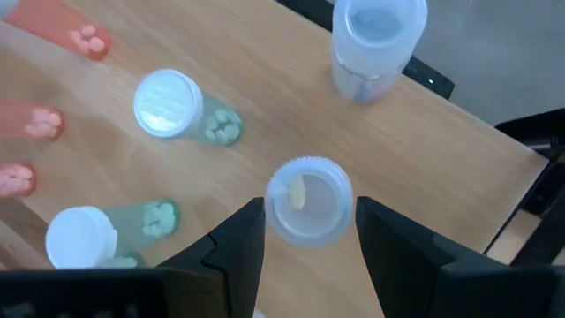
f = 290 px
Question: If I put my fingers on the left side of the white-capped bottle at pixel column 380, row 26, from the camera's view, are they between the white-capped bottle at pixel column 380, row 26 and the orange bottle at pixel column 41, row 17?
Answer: yes

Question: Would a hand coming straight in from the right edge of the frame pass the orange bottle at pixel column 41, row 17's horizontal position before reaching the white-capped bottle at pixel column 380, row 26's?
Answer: no

